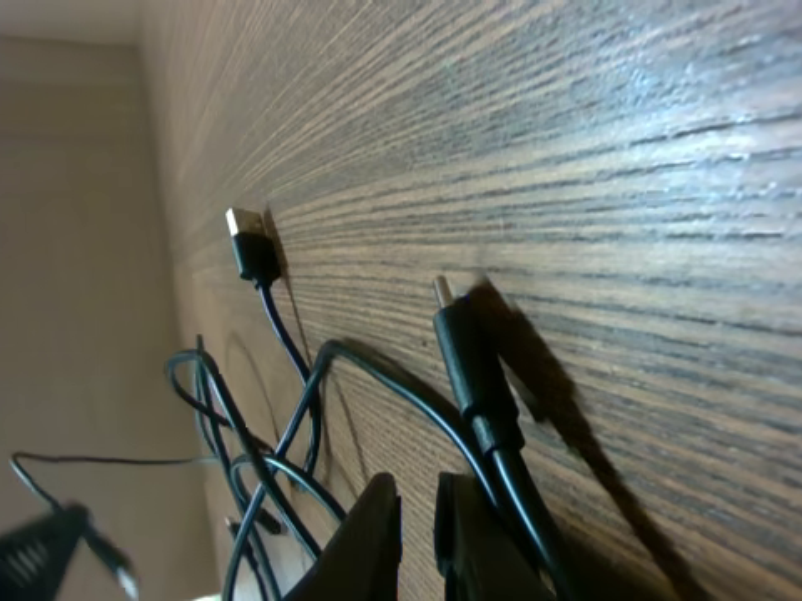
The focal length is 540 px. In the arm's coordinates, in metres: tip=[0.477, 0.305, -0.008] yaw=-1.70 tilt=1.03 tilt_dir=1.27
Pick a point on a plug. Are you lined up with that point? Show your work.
Plug: pixel (253, 244)
Going straight down, the gripper lands at: (458, 486)
Error right in the picture ≈ -0.120 m
Error up in the picture ≈ 0.026 m
Picture right, in the arm's axes = (cos(yaw), sin(yaw)) = (cos(-1.70), sin(-1.70)) = (-0.129, -0.992)
Picture up, in the arm's axes = (-sin(yaw), cos(yaw)) = (0.992, -0.129)
Move = error right × picture right + error up × picture up = -0.120 × (-0.129, -0.992) + 0.026 × (0.992, -0.129) = (0.041, 0.116) m
Goal = tip + move = (0.477, 0.305) + (0.041, 0.116) = (0.518, 0.421) m
Length of the move = √(0.041² + 0.116²) = 0.123 m
Lined up (within 0.02 m)? 0.123 ≥ 0.02, so no
